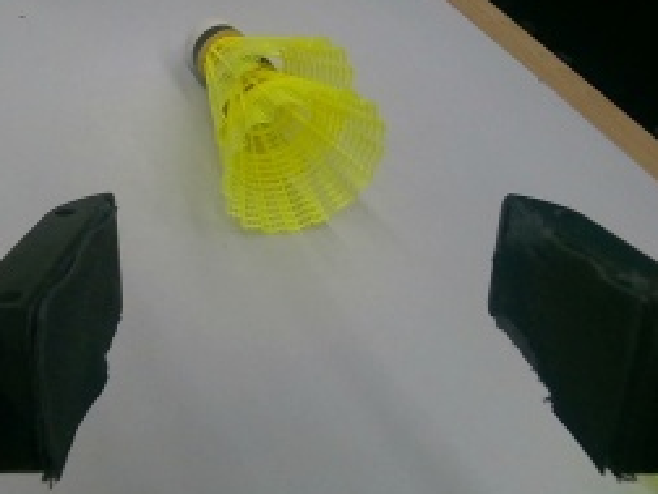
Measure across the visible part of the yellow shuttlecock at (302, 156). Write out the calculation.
Physical size: about 7.6 cm
Edge pixels: (274, 38), (319, 223)
Size in pixels = sqrt((319 - 274)^2 + (223 - 38)^2) = 190 px
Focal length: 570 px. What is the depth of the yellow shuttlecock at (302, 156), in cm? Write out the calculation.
Distance = focal length * physical size / size in pixels = 570 * 7.6 / 190 = 22.8 cm
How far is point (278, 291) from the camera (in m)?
0.21
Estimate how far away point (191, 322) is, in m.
0.19
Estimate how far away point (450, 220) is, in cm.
26.2
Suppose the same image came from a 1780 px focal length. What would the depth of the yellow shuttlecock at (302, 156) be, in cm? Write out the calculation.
Distance = focal length * physical size / size in pixels = 1780 * 7.6 / 190 = 71.2 cm
